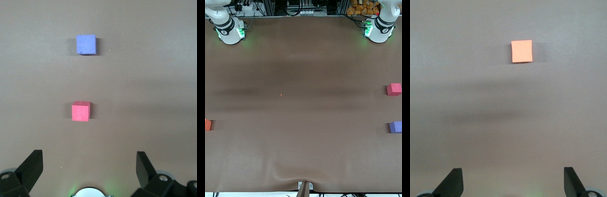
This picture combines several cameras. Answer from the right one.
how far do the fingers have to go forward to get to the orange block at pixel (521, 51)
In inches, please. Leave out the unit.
14.6
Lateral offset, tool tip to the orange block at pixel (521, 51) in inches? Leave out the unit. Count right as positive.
+0.2
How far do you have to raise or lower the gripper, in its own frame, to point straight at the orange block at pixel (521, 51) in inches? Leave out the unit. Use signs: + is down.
-7.2
